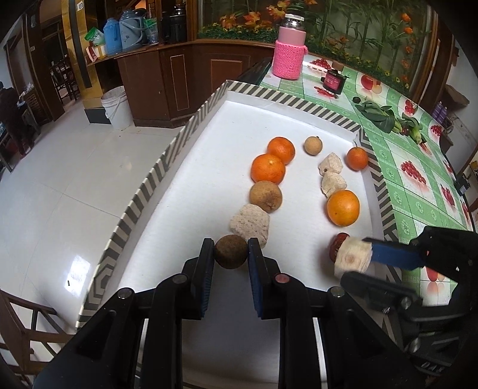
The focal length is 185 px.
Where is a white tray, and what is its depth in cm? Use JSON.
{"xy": [191, 192], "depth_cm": 16.4}
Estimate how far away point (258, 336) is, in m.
0.103
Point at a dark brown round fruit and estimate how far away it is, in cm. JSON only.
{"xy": [231, 251], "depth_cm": 11.0}
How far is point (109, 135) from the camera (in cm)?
145.6
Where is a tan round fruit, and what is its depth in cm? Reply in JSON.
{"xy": [313, 145], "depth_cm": 19.9}
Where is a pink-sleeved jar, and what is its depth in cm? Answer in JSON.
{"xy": [289, 57], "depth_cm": 34.4}
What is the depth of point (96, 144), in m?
1.385
